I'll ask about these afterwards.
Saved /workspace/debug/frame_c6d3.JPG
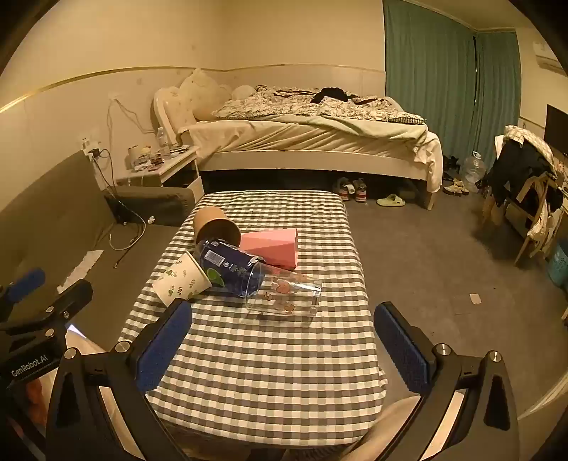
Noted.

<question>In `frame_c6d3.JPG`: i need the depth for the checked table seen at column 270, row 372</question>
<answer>23.8cm</answer>
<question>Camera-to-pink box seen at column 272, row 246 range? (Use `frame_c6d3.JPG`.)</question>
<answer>35.2cm</answer>
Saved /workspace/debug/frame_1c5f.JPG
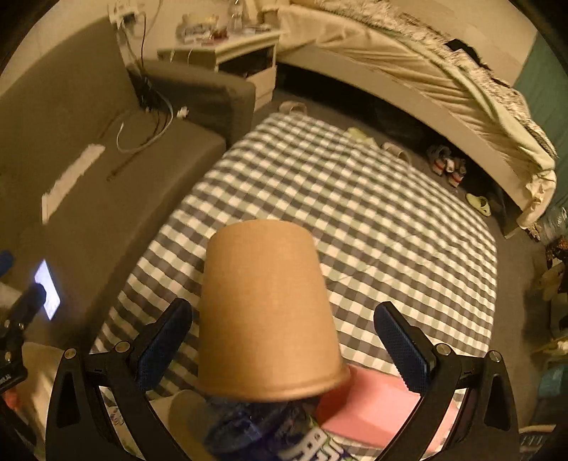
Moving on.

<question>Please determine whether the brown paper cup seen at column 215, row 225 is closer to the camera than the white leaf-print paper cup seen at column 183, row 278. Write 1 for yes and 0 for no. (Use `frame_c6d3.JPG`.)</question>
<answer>0</answer>
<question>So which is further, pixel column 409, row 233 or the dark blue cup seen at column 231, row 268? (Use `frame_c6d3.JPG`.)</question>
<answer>pixel column 409, row 233</answer>
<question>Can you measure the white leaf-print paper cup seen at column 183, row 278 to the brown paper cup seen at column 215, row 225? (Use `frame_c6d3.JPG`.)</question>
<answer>11.8cm</answer>
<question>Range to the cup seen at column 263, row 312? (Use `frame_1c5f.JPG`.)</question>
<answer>8.8cm</answer>
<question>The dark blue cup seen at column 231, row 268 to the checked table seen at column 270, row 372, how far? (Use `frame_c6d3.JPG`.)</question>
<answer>15.5cm</answer>
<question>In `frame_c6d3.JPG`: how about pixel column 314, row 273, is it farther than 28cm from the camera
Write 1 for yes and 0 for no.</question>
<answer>1</answer>
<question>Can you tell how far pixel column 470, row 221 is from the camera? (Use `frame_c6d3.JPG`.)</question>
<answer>135.4cm</answer>
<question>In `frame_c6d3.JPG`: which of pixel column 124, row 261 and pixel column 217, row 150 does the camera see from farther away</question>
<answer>pixel column 217, row 150</answer>
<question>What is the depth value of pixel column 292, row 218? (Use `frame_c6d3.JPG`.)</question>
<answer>50.3cm</answer>
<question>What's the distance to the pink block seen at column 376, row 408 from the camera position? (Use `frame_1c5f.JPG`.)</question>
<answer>9.1cm</answer>
